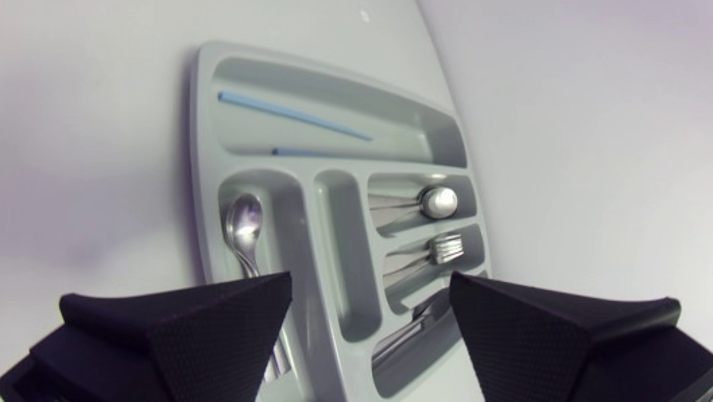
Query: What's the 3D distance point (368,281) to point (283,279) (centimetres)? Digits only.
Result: 13.6
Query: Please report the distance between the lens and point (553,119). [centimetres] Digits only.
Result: 48.8
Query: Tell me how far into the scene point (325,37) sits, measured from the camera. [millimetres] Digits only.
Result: 312
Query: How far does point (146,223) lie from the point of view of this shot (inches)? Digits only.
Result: 5.8
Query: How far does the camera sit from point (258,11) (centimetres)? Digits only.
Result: 24.1
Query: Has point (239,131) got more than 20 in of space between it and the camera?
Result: no
